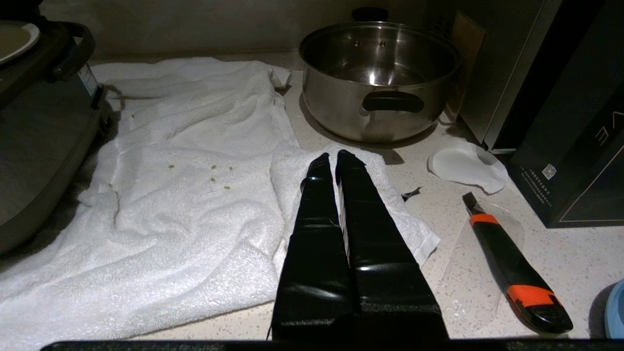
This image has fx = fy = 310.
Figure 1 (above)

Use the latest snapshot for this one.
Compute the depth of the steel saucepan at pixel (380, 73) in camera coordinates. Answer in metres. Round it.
0.60 metres
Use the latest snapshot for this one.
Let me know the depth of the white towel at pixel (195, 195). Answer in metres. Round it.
0.42 metres
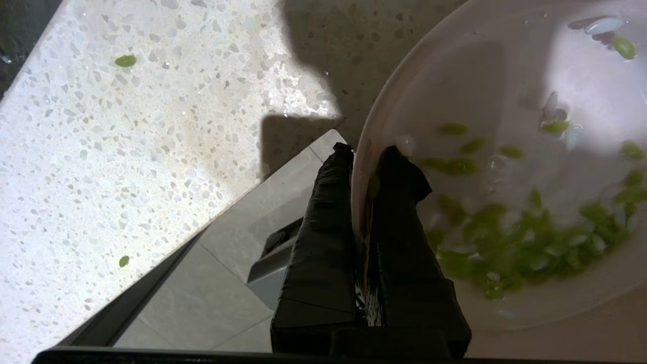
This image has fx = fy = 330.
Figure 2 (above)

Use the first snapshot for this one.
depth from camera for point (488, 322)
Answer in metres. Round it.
0.31 metres
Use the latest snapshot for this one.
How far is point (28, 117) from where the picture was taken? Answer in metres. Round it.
0.15 metres
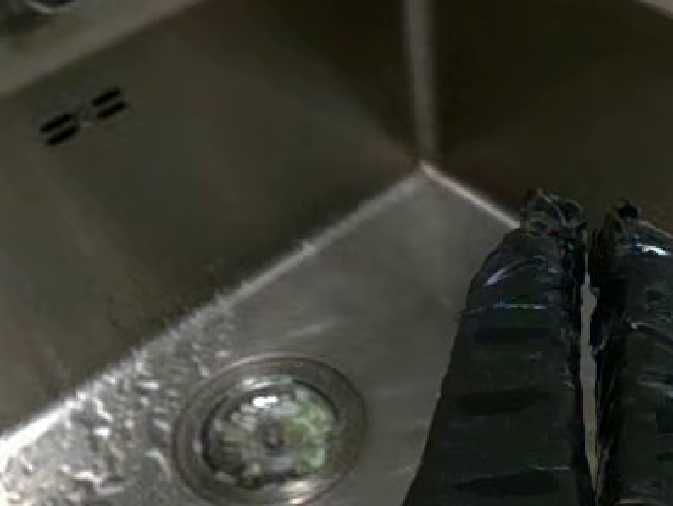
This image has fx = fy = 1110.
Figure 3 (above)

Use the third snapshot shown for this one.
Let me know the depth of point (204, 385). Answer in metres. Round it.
0.71 metres
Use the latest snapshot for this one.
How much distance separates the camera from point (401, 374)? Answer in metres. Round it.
0.71 metres
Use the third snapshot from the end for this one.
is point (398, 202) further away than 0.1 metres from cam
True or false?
True
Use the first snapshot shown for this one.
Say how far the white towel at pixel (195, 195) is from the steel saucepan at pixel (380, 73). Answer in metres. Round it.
0.40 metres
